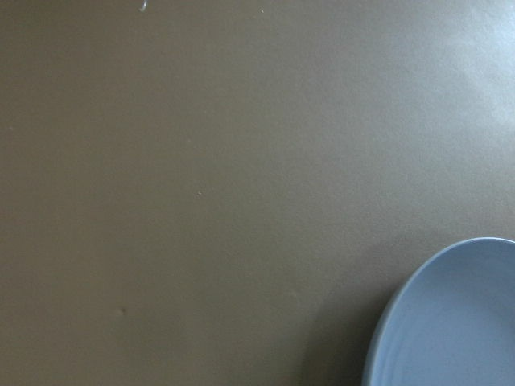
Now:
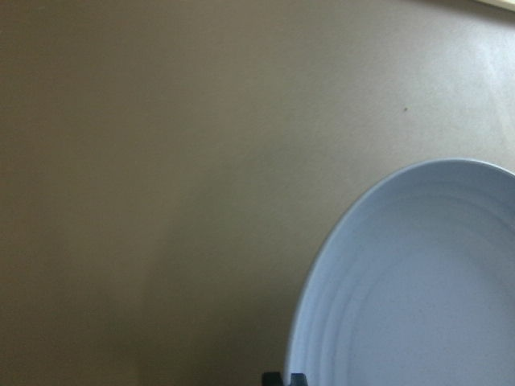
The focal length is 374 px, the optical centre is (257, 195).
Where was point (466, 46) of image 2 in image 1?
out of view
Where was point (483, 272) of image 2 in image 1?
out of view
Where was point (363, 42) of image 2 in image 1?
out of view
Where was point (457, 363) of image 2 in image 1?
out of view
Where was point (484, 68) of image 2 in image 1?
out of view
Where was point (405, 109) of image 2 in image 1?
out of view
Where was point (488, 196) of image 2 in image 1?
out of view
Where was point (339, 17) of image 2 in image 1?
out of view
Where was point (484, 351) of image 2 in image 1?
out of view
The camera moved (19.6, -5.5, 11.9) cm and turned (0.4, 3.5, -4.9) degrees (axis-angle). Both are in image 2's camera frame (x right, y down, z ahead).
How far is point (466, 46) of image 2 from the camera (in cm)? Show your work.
Match in image 1: out of view, so can't triangulate
Depth by eye ≈ 35.2 cm
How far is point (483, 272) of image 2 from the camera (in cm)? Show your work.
Match in image 1: out of view, so can't triangulate
Depth by eye ≈ 21.5 cm
